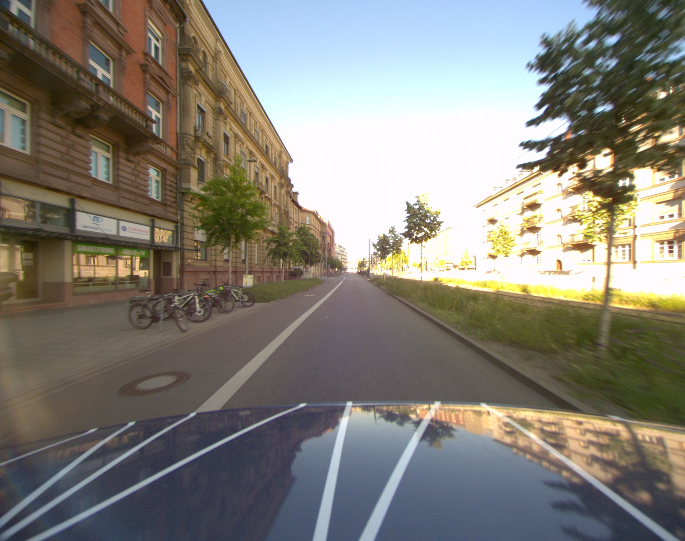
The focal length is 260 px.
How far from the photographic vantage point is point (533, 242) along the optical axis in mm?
36166

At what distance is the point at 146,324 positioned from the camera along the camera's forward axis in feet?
21.7

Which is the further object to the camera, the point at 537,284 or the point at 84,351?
the point at 537,284

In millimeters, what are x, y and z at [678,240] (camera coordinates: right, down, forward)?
(26282, -2305, 19524)

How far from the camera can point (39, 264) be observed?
9848 millimetres

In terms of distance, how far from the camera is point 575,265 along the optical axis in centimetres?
2883

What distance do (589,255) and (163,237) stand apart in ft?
128

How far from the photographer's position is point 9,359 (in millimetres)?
4919

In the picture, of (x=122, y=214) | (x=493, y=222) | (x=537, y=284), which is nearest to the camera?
(x=122, y=214)

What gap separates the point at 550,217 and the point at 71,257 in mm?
43856

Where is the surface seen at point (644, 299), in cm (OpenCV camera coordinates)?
(1237, 118, 1024)

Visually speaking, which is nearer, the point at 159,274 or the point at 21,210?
the point at 21,210

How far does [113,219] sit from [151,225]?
203cm

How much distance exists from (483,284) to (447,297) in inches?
633

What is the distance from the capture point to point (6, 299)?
727cm

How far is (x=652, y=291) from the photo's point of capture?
38.6ft

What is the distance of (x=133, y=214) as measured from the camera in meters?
12.9

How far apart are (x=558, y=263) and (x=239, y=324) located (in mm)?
38378

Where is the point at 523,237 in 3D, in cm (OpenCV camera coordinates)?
(2743, -499, 3848)

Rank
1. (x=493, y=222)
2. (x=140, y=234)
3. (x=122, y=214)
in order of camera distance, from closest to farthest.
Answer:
(x=122, y=214)
(x=140, y=234)
(x=493, y=222)

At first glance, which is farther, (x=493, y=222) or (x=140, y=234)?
(x=493, y=222)

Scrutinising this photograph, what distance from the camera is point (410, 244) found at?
13.7 meters

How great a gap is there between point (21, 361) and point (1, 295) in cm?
421
